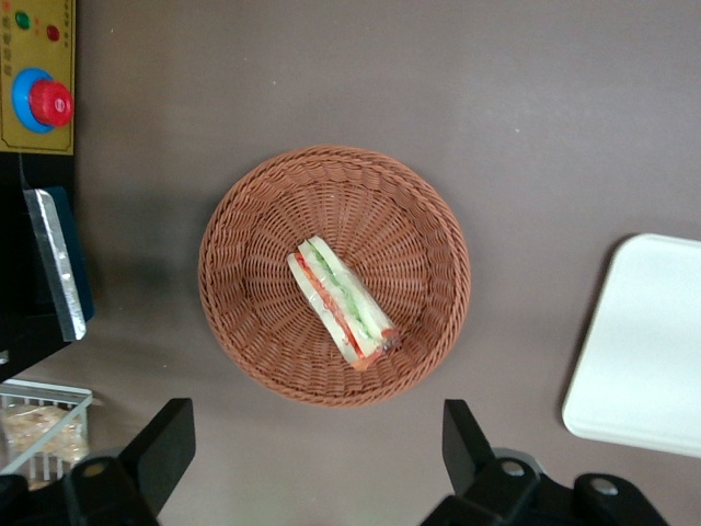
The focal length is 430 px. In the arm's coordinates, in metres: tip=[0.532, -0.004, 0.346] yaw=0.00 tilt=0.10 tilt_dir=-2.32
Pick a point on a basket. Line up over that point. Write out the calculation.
Basket: at (426, 219)
Going straight down, the gripper lands at: (359, 247)
Gap right in the image: about 0.071 m
Gap up in the image: about 0.033 m
Image right, in the arm's axes = (cos(yaw), sin(yaw)) = (cos(0.00), sin(0.00)) = (1.000, 0.000)
Image up, in the arm's axes = (-sin(yaw), cos(yaw)) = (0.000, 1.000)
Move = gap right * image right + gap up * image up = 0.071 * (1.000, 0.000) + 0.033 * (0.000, 1.000) = (0.071, 0.033) m
Goal = tip + move = (0.532, -0.004) + (0.071, 0.033) = (0.603, 0.029) m
Length of the move = sqrt(0.071^2 + 0.033^2) = 0.078 m
Lined up to begin with (within 0.02 m)? 0.078 >= 0.02, so no
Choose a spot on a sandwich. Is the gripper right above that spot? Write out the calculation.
Sandwich: at (341, 304)
Going straight down, the gripper lands at: (359, 247)
Gap right in the image: about -0.016 m
Gap up in the image: about -0.044 m
Image right, in the arm's axes = (cos(yaw), sin(yaw)) = (cos(0.00), sin(0.00)) = (1.000, 0.000)
Image up, in the arm's axes = (-sin(yaw), cos(yaw)) = (0.000, 1.000)
Move = gap right * image right + gap up * image up = -0.016 * (1.000, 0.000) + (-0.044) * (0.000, 1.000) = (-0.016, -0.044) m
Goal = tip + move = (0.532, -0.004) + (-0.016, -0.044) = (0.516, -0.048) m
Length of the move = sqrt((-0.016)^2 + (-0.044)^2) = 0.047 m
Lined up (within 0.02 m)? 0.047 >= 0.02, so no
